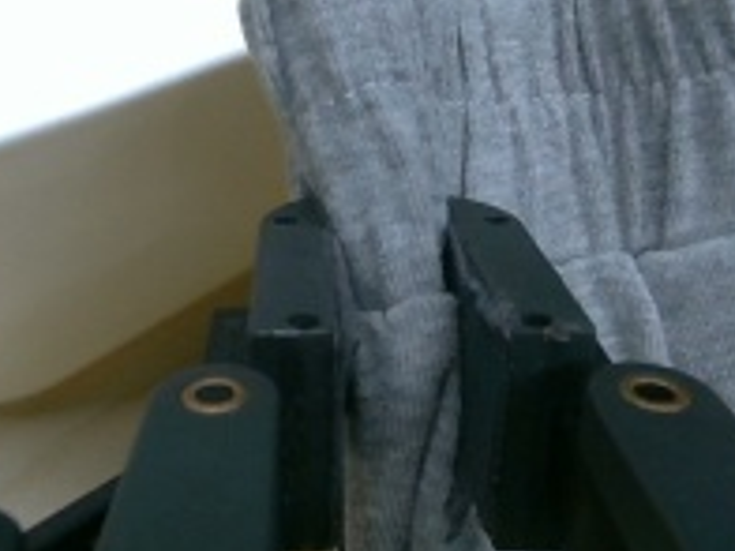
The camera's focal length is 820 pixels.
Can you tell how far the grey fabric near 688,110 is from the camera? approx. 0.135 m
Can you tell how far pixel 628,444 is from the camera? approx. 0.065 m
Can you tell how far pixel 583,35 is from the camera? approx. 0.136 m
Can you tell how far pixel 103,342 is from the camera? approx. 0.190 m
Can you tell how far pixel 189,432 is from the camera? approx. 0.065 m
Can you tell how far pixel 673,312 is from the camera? approx. 0.138 m
